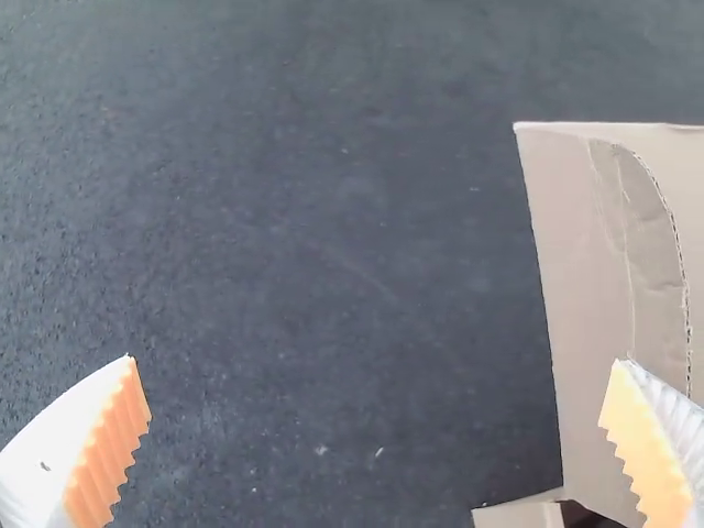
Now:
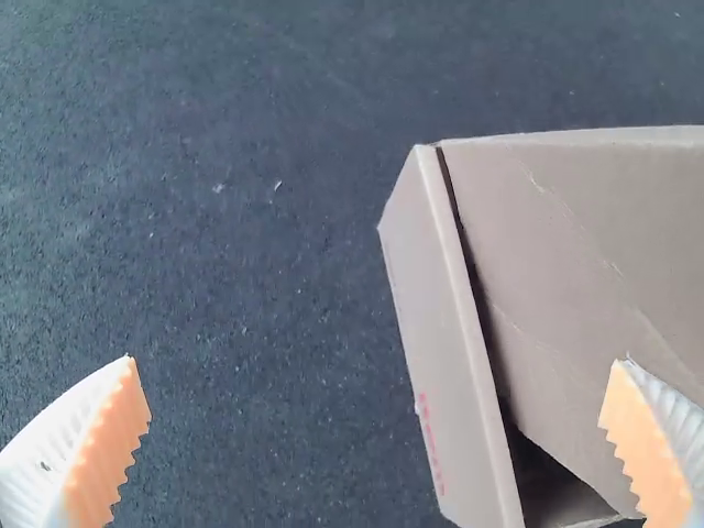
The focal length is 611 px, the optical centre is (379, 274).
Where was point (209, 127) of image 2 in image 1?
[309, 386]
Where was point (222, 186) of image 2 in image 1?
[325, 450]
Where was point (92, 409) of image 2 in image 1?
on the gripper
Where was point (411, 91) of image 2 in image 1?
[505, 354]
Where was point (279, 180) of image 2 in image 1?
[381, 448]
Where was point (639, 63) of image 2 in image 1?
out of view
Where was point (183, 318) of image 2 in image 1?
out of view
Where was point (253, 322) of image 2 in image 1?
out of view
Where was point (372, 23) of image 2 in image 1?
[468, 274]
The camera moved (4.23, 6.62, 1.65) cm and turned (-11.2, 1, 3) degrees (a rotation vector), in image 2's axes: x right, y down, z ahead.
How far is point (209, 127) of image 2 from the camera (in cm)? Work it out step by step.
Same point in image 1: (309, 386)
Lens distortion: too large to triangulate
Depth: about 26.1 cm
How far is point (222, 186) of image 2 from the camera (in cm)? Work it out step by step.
Same point in image 1: (325, 450)
Lens distortion: too large to triangulate
Depth: about 25.6 cm
